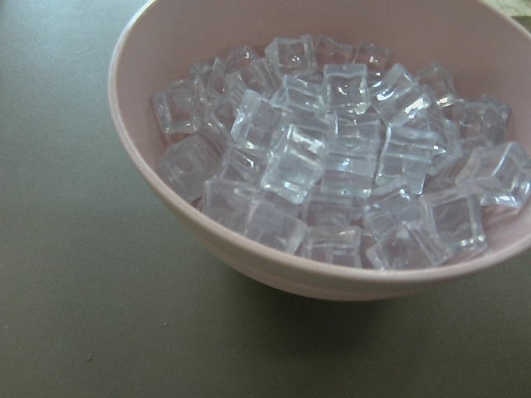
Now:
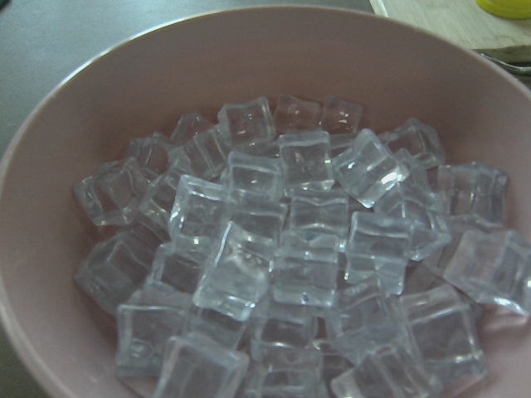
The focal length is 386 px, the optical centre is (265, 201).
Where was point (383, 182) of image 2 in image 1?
[407, 110]
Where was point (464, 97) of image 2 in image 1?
[479, 44]
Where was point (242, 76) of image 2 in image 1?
[288, 17]
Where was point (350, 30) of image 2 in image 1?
out of view
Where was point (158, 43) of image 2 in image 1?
out of view
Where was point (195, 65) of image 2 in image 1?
[249, 3]
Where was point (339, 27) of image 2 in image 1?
out of view
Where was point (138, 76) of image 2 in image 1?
[203, 8]
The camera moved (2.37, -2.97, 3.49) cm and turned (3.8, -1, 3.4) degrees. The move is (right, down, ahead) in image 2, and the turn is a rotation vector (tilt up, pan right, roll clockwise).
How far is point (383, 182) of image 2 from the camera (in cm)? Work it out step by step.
Match in image 1: (407, 110)
Lens distortion: small
Corrected for the turn = (407, 110) rotated by (-3.8, 1, -3.4) degrees = (408, 128)
Parallax in y = 128 - 182 = -54 px
Pixels from centre = 128 - 201 = -73 px
Depth = (focal length * move down - pixels from centre * move ahead) / parallax = (386 * (-2.97) - (-73) * 3.49) / (-54) = (-1146.42 - (-254.77)) / (-54) = -891.65 / (-54) = 16.5 cm
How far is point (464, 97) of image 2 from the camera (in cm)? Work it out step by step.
Match in image 1: (479, 44)
Lens distortion: small
Corrected for the turn = (479, 44) rotated by (-3.8, 1, -3.4) degrees = (473, 59)
Parallax in y = 59 - 97 = -38 px
Pixels from centre = 59 - 201 = -142 px
Depth = (focal length * move down - pixels from centre * move ahead) / parallax = (386 * (-2.97) - (-142) * 3.49) / (-38) = (-1146.42 - (-495.58)) / (-38) = -650.84 / (-38) = 17.1 cm
